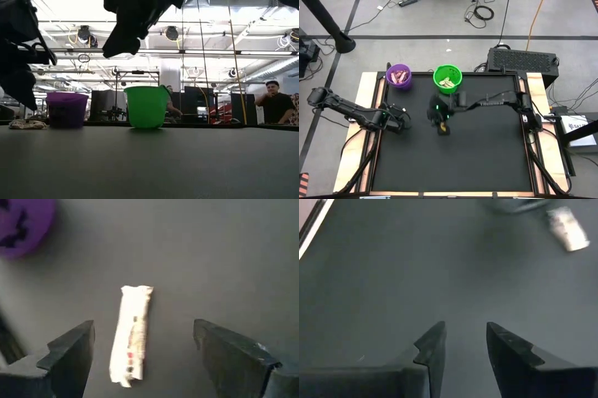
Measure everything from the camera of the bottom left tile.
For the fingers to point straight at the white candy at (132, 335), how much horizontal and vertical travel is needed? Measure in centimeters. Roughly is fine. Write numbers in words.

Zero centimetres left, two centimetres down

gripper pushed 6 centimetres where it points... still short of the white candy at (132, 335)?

No

